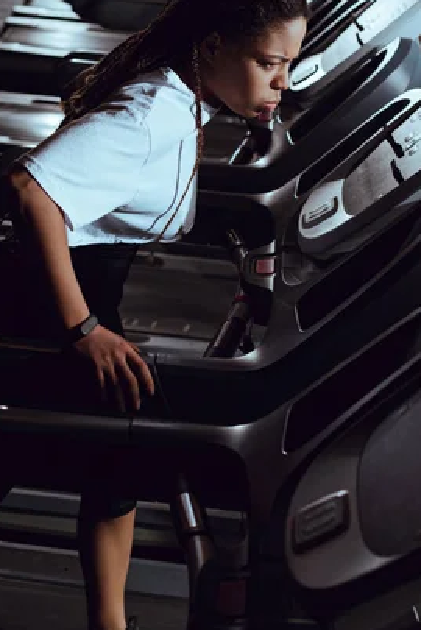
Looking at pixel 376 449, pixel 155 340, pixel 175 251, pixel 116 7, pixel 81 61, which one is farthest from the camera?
pixel 116 7

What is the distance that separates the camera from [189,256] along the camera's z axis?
3.54 metres

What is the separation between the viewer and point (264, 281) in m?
2.52

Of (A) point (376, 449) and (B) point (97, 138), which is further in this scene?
(B) point (97, 138)

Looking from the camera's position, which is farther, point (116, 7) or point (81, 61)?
point (116, 7)

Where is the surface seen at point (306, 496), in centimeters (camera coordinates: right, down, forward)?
(11, 21, 149)

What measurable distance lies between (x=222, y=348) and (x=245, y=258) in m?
0.46

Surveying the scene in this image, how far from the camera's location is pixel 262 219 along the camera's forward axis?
2941mm

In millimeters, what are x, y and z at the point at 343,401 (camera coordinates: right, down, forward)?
(195, 127, 1885)

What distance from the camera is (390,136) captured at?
8.32 ft

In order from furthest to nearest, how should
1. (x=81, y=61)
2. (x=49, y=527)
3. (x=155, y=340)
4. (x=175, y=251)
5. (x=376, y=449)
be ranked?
(x=81, y=61) → (x=175, y=251) → (x=155, y=340) → (x=49, y=527) → (x=376, y=449)

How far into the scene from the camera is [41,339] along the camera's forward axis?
1.95 m

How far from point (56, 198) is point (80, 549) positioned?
2.02ft

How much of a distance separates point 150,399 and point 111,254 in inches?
9.0

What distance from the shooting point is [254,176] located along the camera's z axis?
127 inches

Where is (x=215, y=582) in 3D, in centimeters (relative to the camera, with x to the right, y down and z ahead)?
(1, 31, 148)

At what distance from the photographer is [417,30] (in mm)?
3261

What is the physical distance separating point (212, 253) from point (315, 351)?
1537mm

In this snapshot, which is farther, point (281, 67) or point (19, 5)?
point (19, 5)

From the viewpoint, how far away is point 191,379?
194 centimetres

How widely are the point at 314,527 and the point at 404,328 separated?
45 cm

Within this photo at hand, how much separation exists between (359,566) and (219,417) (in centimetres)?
77

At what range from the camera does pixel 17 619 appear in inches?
86.3
